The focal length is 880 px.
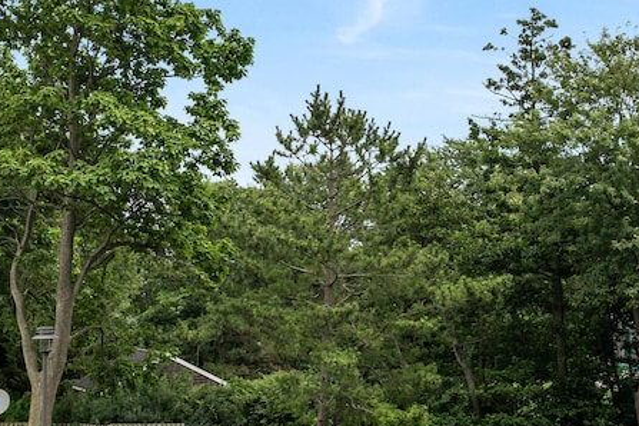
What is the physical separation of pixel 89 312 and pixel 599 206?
13.6 m

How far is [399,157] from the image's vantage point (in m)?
17.6

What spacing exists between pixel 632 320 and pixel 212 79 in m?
14.2

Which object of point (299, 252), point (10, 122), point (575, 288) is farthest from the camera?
point (575, 288)

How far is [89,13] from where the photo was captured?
813 inches

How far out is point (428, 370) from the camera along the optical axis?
1708 centimetres

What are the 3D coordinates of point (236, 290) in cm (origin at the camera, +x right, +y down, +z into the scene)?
(-204, 191, 2170)

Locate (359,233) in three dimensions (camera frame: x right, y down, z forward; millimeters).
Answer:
(793, 411, 17686)

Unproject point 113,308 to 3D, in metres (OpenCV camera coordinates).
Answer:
(-5.95, 2.75, 25.39)

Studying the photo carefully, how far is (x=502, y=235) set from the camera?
25.2 meters

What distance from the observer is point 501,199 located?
2547 centimetres

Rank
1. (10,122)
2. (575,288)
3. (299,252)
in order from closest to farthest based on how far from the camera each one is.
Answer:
(299,252), (10,122), (575,288)

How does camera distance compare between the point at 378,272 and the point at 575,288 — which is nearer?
the point at 378,272

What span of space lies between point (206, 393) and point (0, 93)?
368 inches

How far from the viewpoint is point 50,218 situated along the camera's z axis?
2292cm

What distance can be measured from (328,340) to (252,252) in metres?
2.26

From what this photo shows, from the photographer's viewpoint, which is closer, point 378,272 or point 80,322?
point 378,272

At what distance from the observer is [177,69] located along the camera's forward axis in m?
21.3

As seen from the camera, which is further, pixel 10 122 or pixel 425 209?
pixel 425 209

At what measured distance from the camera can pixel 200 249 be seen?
69.6 feet

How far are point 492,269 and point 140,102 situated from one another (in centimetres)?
1088

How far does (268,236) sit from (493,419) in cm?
1066

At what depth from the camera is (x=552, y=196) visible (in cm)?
2353
